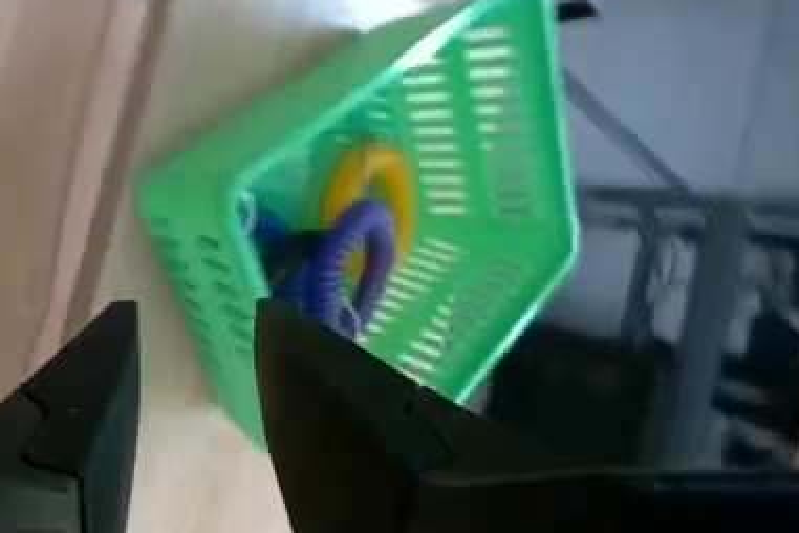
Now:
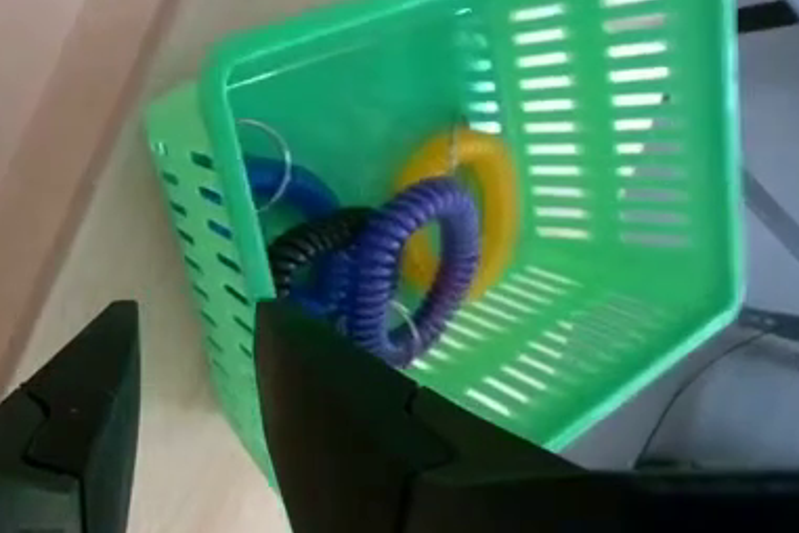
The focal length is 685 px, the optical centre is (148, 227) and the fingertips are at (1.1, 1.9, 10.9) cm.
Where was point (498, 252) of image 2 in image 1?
[405, 237]
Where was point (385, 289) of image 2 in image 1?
[334, 292]
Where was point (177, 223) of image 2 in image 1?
[180, 275]
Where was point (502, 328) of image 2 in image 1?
[416, 297]
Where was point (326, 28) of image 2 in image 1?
[299, 130]
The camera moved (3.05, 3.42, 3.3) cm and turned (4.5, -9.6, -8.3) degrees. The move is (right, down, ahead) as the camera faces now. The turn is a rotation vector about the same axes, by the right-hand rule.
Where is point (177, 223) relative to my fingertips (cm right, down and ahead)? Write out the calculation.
Same point in image 1: (180, 275)
Lens distortion: small
Corrected for the turn = (180, 275) rotated by (-4.5, 9.6, 8.3) degrees = (286, 344)
Parallax in y = 344 - 223 = 121 px
Pixels from centre = 344 - 227 = 117 px
Depth = (focal length * move down - pixels from centre * move ahead) / parallax = (685 * 3.42 - 117 * 3.3) / 121 = (2342.7 - 386.1) / 121 = 1956.6 / 121 = 16.2 cm
Right of the camera = (x - centre x) * depth / focal length = (177 - 148) * 16.2 / 685 = 0.7 cm
Down from the camera = (y - centre y) * depth / focal length = (223 - 227) * 16.2 / 685 = -0.1 cm
Offset = (right, down, depth) - fingertips = (0.7, -0.1, 16.2) - (1.1, 1.9, 10.9) = (-0.4, -2.0, 5.3) cm
Between the fingers? no
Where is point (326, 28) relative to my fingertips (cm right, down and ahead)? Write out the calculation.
Same point in image 1: (299, 130)
Lens distortion: small
Corrected for the turn = (299, 130) rotated by (-4.5, 9.6, 8.3) degrees = (433, 213)
Parallax in y = 213 - 28 = 185 px
Pixels from centre = 213 - 227 = -14 px
Depth = (focal length * move down - pixels from centre * move ahead) / parallax = (685 * 3.42 - (-14) * 3.3) / 185 = (2342.7 - (-46.2)) / 185 = 2388.9 / 185 = 12.9 cm
Right of the camera = (x - centre x) * depth / focal length = (326 - 148) * 12.9 / 685 = 3.4 cm
Down from the camera = (y - centre y) * depth / focal length = (28 - 227) * 12.9 / 685 = -3.7 cm
Offset = (right, down, depth) - fingertips = (3.4, -3.7, 12.9) - (1.1, 1.9, 10.9) = (2.3, -5.6, 2.0) cm
Between the fingers? no
